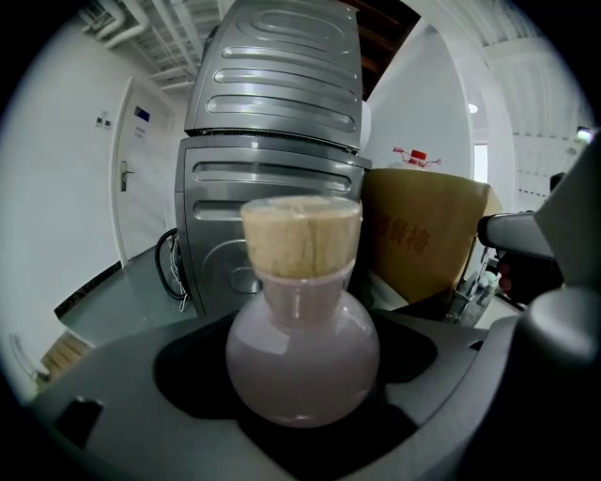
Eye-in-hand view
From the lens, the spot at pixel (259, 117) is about 10.4 in away.
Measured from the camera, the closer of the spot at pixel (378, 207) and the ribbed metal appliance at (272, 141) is the ribbed metal appliance at (272, 141).
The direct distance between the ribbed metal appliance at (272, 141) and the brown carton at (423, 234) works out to 20.2 in.
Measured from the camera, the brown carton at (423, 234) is 14.8 in away.
